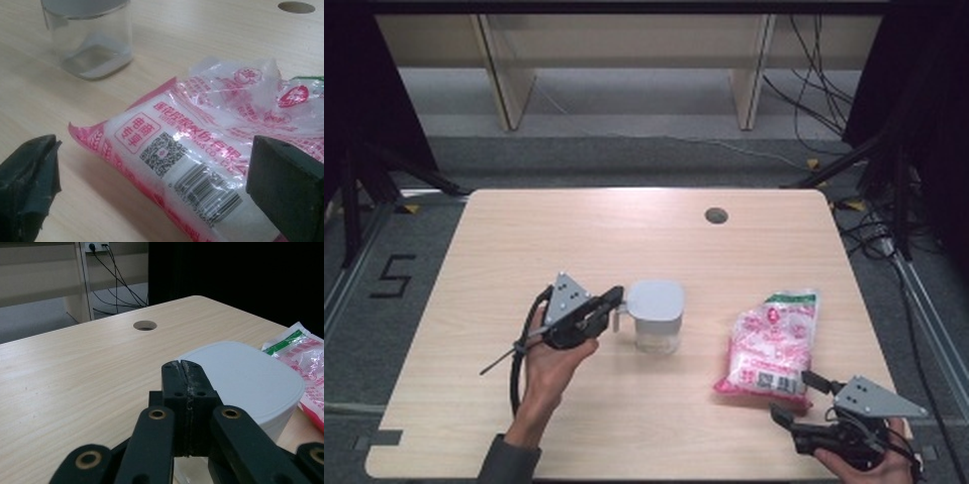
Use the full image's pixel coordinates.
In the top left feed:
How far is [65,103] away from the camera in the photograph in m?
0.252

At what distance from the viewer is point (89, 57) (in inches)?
10.44

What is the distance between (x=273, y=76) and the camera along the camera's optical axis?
0.724 ft

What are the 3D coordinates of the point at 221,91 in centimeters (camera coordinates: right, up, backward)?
(4.3, 2.2, -20.9)

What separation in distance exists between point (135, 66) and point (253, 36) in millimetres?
162

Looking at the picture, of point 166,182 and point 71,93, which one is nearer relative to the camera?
point 166,182

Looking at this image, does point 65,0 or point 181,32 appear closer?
point 65,0

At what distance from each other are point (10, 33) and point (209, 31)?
0.910 ft

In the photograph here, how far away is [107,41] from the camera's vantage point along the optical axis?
0.870 ft

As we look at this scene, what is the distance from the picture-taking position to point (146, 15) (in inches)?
16.28

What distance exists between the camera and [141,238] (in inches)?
6.25

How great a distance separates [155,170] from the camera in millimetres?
148

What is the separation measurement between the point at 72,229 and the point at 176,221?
67 millimetres

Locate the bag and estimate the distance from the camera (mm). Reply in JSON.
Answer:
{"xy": [213, 169], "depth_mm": 140}

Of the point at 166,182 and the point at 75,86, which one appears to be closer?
the point at 166,182

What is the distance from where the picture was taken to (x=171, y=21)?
1.297ft

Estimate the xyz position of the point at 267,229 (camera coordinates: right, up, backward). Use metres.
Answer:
(0.047, -0.049, -0.126)

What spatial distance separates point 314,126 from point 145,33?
24.9cm
